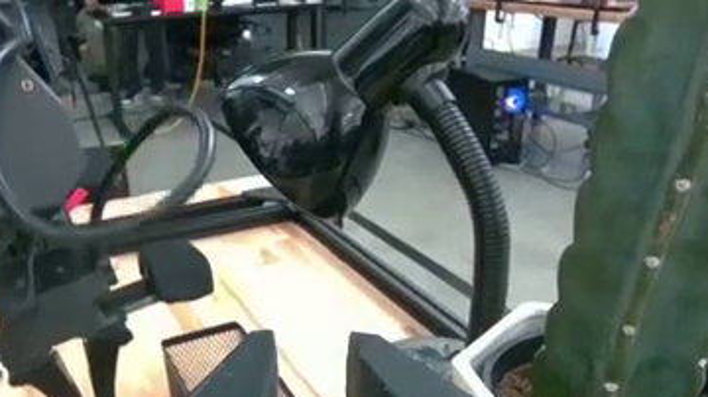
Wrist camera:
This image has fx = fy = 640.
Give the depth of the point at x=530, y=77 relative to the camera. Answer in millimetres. 3383 mm
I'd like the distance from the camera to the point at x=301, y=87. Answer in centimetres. 42.9 cm
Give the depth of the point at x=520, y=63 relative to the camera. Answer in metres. 3.452 m
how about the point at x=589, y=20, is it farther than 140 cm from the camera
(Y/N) Y
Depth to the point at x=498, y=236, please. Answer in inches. 15.6 in
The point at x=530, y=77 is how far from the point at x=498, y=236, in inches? 123.8 in
